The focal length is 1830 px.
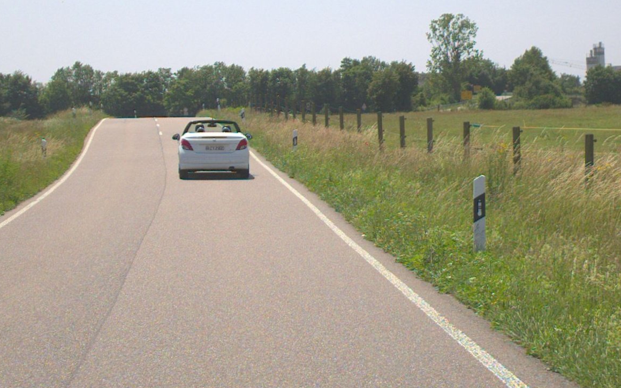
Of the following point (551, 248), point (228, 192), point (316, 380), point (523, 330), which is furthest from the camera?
point (228, 192)

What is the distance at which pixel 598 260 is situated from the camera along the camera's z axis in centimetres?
1799

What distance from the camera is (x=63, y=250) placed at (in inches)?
933

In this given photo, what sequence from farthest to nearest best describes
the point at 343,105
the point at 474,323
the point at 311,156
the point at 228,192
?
1. the point at 343,105
2. the point at 311,156
3. the point at 228,192
4. the point at 474,323

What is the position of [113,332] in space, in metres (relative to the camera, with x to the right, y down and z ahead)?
(-1.49, 1.04, 13.95)

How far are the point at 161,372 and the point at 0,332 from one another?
3.11 meters

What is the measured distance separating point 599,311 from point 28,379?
387 centimetres

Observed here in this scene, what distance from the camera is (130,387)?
36.0 ft

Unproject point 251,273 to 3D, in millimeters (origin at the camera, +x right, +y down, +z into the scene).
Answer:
(-612, 822, 19237)

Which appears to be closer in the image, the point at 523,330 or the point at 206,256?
the point at 523,330

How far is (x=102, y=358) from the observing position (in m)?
12.3

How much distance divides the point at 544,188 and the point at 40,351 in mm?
14713

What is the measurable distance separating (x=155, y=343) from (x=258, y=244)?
10322 millimetres

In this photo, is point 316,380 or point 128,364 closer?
point 316,380

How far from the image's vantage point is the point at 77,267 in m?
20.4

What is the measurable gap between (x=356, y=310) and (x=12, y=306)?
126 inches

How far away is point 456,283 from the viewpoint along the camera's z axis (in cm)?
1700

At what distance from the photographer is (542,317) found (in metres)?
13.5

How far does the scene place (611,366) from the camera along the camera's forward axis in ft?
35.7

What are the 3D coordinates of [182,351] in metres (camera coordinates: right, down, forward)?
(-0.88, 1.08, 12.68)

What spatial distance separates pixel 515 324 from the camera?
13.8 m

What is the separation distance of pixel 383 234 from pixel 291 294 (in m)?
8.01

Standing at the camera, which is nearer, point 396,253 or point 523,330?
point 523,330
